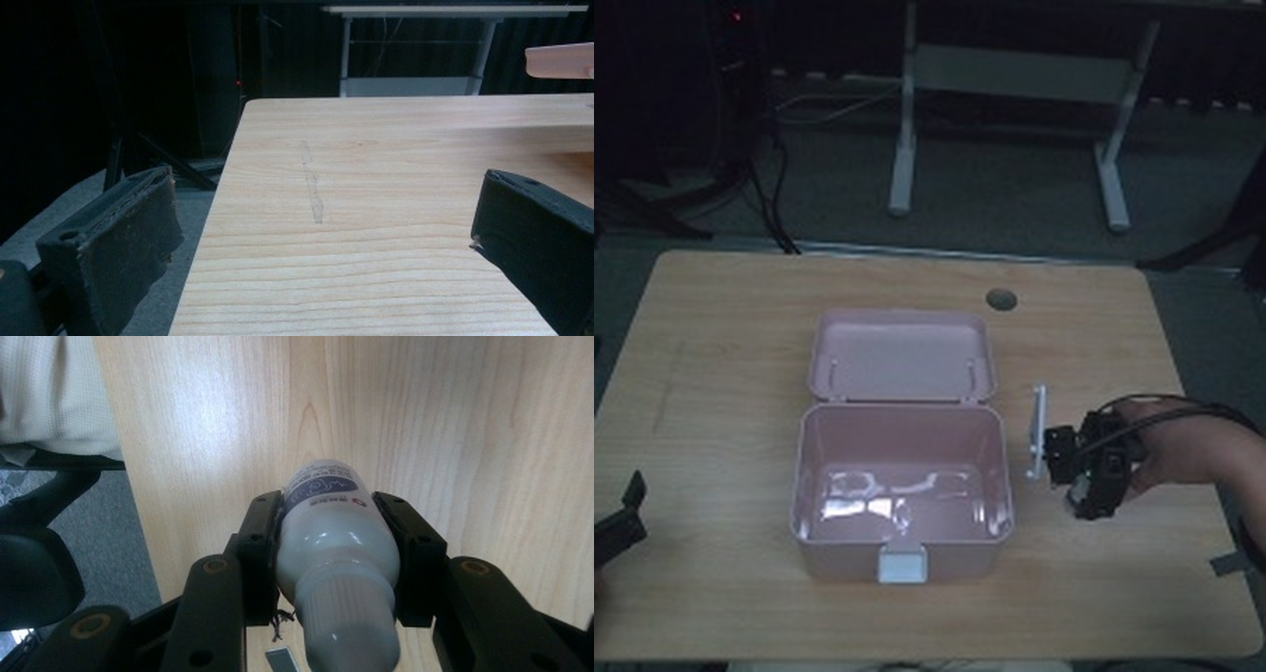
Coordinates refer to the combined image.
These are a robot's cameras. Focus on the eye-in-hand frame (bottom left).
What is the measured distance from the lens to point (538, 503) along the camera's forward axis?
211 mm

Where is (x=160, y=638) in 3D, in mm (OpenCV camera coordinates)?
(-29, 29, 65)

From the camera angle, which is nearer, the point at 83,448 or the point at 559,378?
the point at 559,378

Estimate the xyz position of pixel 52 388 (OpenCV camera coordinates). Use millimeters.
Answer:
(-181, -86, 224)

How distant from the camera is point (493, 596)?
6.1 centimetres

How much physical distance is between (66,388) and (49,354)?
23mm

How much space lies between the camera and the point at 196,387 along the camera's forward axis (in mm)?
185

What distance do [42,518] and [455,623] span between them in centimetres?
45.0

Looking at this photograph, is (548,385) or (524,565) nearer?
(548,385)

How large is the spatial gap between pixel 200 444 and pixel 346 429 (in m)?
0.095

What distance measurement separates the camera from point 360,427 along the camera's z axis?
0.631 ft

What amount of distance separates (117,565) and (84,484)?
2.301 feet

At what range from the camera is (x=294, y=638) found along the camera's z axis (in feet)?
0.862

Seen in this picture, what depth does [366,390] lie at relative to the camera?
0.601ft

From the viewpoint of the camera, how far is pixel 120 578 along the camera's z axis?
1.060 m

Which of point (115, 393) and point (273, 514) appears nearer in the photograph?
point (273, 514)

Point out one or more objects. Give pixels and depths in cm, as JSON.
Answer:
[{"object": "small white bottle", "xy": [336, 547], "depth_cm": 7.2}]

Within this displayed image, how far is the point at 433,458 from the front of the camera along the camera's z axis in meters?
0.200
